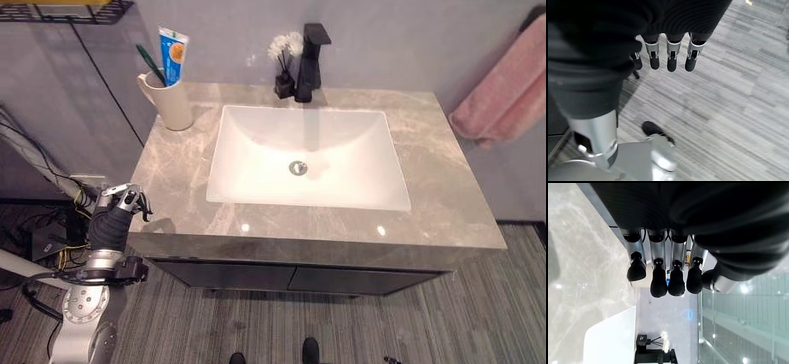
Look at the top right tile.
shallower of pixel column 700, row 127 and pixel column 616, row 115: pixel column 616, row 115
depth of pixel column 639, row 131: 56 centimeters
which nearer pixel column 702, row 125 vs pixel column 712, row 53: pixel column 702, row 125
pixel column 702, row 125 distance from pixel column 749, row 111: 24 centimeters
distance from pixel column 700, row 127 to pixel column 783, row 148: 38 centimeters
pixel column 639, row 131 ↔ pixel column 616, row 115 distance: 51 centimeters
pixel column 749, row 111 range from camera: 57 centimeters
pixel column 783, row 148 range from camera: 52 centimeters
